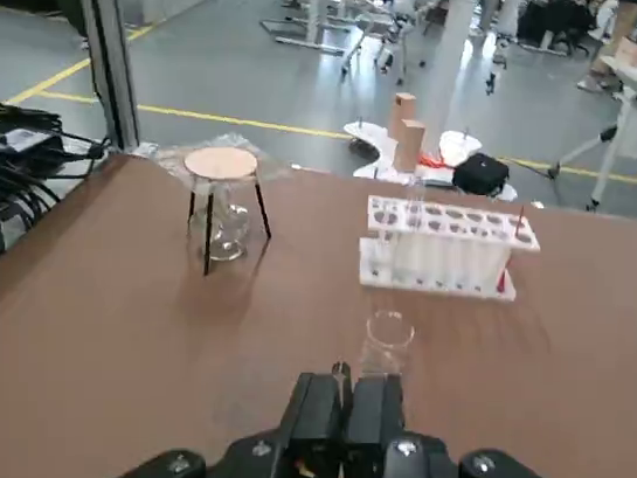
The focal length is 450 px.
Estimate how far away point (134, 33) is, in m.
3.794
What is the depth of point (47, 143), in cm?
68.5
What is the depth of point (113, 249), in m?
0.581
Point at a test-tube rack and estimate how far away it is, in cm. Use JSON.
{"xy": [429, 246], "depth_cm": 57.9}
